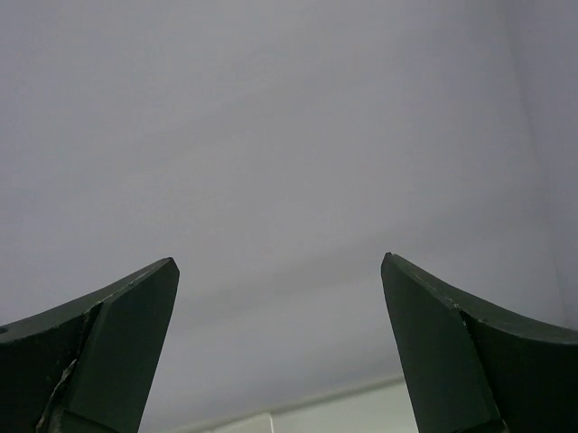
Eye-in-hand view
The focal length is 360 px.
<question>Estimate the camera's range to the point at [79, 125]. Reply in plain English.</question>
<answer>Close to 0.641m.</answer>
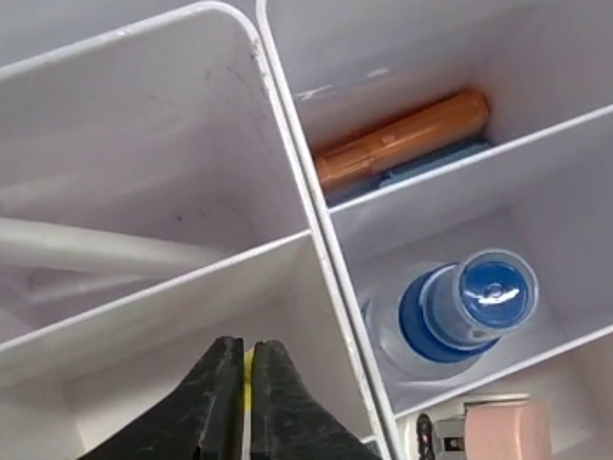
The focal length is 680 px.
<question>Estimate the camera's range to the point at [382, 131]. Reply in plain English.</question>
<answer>Close to 0.252m.</answer>
